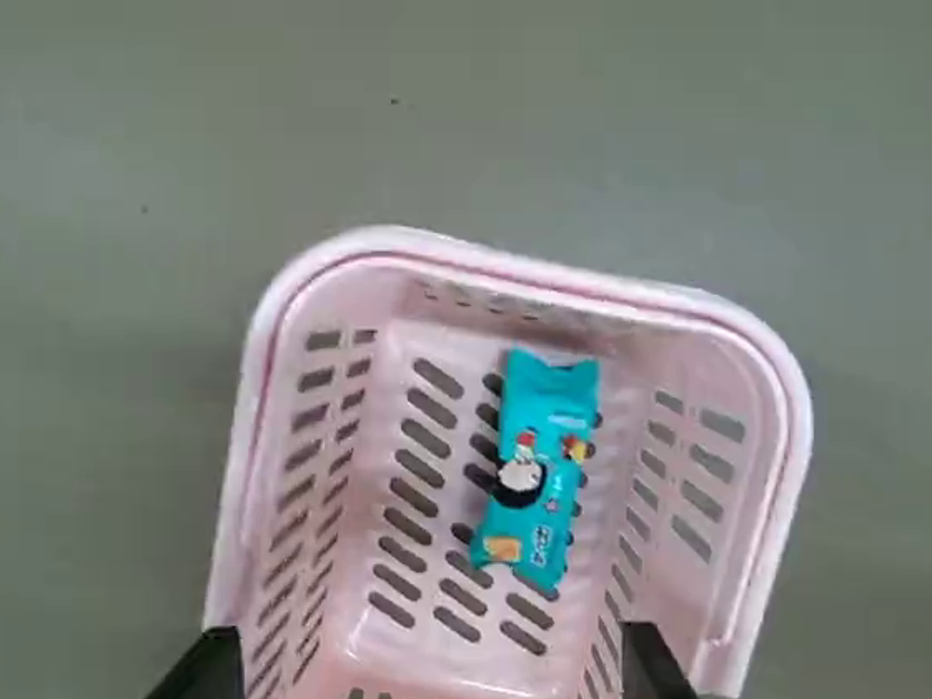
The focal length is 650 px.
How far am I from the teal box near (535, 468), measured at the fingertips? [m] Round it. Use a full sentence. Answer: The teal box near (535, 468) lies roughly 0.19 m from the fingertips.
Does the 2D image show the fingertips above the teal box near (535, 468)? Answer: No.
